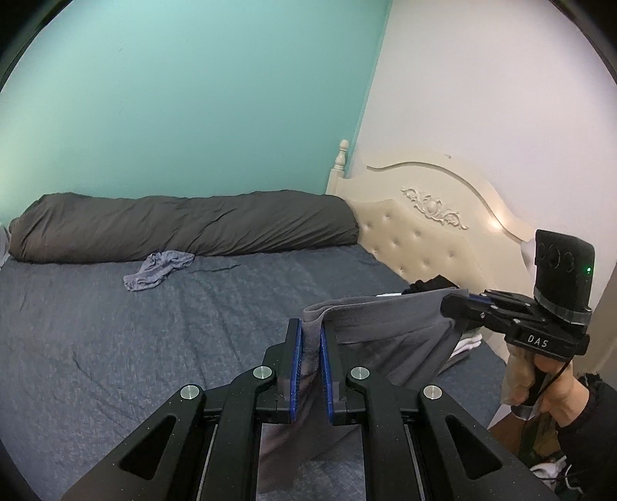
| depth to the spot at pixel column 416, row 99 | 981 millimetres |
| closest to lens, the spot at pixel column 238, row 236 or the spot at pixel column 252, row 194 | the spot at pixel column 238, row 236 |
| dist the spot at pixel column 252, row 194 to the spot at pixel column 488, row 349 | 1345 millimetres |
